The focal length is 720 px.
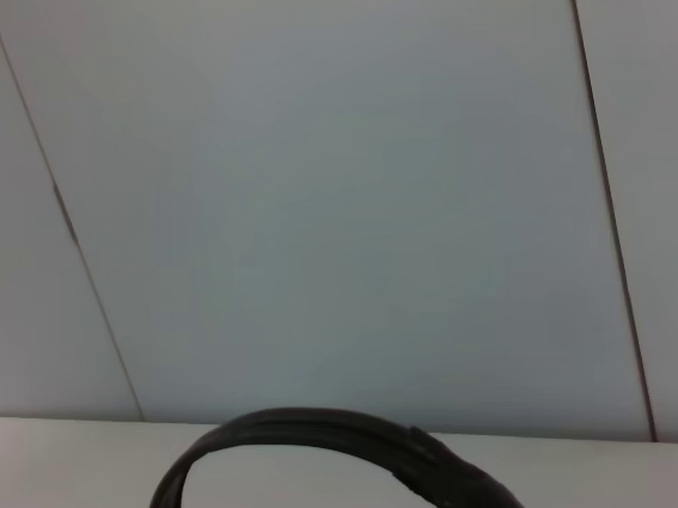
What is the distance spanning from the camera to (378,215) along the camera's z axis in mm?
443

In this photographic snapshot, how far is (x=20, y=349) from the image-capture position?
0.652 m

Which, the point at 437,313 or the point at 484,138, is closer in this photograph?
the point at 484,138

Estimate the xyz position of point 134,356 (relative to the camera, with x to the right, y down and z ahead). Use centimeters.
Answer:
(-16.5, 8.3, 59.0)

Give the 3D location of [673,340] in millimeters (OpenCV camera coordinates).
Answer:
(178, 46, 386)

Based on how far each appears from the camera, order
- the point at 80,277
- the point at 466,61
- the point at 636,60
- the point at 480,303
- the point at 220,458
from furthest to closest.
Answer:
the point at 80,277 > the point at 220,458 > the point at 480,303 > the point at 466,61 > the point at 636,60

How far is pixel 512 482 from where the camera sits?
0.395 metres

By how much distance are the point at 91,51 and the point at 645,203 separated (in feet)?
1.204

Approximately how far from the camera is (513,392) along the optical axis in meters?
0.444

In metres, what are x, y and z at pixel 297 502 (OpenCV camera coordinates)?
(-0.025, 0.147, 0.431)

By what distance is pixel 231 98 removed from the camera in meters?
0.462

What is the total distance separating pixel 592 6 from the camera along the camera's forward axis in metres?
0.348

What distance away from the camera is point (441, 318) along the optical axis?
44.9 cm

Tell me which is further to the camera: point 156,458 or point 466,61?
point 156,458

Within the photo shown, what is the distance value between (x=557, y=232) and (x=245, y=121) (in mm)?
205

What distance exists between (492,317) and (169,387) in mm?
282

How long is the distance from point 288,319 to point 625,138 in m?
0.251

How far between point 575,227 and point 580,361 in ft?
0.267

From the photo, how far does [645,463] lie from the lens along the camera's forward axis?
0.381 meters

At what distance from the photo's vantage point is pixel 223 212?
1.633 ft

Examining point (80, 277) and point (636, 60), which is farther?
point (80, 277)

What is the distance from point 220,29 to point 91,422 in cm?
35.7

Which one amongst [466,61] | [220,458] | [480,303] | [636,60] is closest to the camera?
[636,60]
